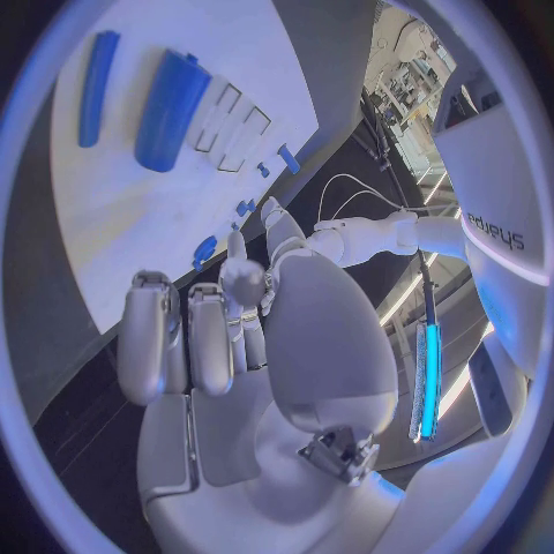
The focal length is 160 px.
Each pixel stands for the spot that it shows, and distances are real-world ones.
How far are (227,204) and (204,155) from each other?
133mm

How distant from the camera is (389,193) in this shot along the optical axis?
0.583m

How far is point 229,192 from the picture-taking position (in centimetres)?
23.9

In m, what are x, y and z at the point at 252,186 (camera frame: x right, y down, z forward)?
(-0.036, -0.141, 0.283)

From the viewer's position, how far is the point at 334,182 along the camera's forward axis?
66.7cm

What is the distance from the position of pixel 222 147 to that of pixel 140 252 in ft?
0.479

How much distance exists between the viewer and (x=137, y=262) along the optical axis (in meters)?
0.166

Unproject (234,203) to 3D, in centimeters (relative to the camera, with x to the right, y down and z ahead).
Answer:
(-7.1, -11.5, 28.9)

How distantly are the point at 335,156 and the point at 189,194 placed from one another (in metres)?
0.714

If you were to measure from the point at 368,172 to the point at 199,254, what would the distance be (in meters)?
0.770

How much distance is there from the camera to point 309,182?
705 millimetres

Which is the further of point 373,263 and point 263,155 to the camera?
point 373,263

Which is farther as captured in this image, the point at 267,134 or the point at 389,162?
the point at 389,162

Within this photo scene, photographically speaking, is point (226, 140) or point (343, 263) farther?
point (343, 263)

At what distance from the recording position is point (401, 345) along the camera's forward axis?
70.81 inches

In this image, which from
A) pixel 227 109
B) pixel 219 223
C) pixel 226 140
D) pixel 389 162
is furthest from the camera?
pixel 389 162

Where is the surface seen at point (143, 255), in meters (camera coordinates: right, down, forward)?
(-0.172, -0.023, 0.169)

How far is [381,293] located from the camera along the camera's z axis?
34.59 inches

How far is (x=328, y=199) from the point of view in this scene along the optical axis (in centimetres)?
70.2

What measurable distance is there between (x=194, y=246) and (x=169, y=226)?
11.3 cm

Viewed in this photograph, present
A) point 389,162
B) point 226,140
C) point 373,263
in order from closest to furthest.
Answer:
point 226,140 → point 389,162 → point 373,263

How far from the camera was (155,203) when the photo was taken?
0.132 meters

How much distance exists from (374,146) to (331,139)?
1.190 feet
